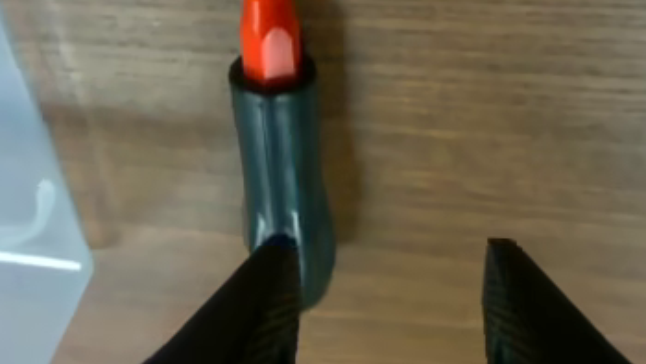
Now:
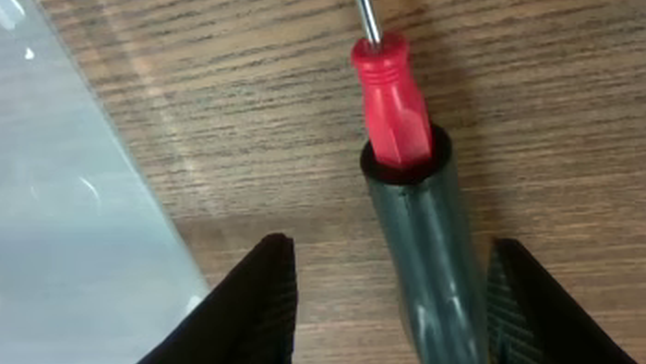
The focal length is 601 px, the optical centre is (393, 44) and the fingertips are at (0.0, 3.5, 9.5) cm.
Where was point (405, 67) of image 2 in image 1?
out of view
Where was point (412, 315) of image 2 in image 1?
[252, 224]
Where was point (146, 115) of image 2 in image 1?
out of view
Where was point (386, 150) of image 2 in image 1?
[255, 66]
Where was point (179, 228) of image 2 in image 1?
[44, 110]
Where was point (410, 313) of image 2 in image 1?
[251, 222]
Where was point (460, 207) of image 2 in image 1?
[315, 137]
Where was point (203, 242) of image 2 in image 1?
[66, 129]
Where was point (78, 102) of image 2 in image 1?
out of view
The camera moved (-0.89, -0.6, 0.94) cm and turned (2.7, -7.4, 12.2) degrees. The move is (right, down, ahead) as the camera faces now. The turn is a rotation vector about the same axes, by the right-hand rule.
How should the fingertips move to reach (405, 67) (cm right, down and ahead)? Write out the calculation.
Same point in image 1: out of view, so can't triangulate
Estimated depth ≈ 10.3 cm
Right of the camera = (x − centre x) × depth / focal length = (405 − 393) × 10.3 / 601 = 0.2 cm
Down from the camera = (y − centre y) × depth / focal length = (67 − 44) × 10.3 / 601 = 0.4 cm
Offset = (right, down, depth) − fingertips = (0.2, 0.4, 10.3) − (0.0, 3.5, 9.5) = (0.2, -3.1, 0.8) cm
Is that point where the fingertips would close? no
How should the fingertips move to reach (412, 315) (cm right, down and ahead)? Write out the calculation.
Same point in image 1: (252, 224)
Lens distortion: small
With the camera's turn undone = (252, 224) rotated by (-2.7, 7.4, -12.2) degrees = (374, 269)
Disparity in y = 269 − 315 = -46 px
Pixels from centre = 269 − 44 = 225 px
Depth = (focal length × move down − pixels from centre × move ahead) / disparity = (601 × (-0.6) − 225 × 0.94) / (-46) = (-360.6 − 211.5) / (-46) = -572.1 / (-46) = 12.4 cm
Right of the camera = (x − centre x) × depth / focal length = (412 − 393) × 12.4 / 601 = 0.4 cm
Down from the camera = (y − centre y) × depth / focal length = (315 − 44) × 12.4 / 601 = 5.6 cm
Offset = (right, down, depth) − fingertips = (0.4, 5.6, 12.4) − (0.0, 3.5, 9.5) = (0.4, 2.1, 2.9) cm
Is that point where the fingertips would close? no
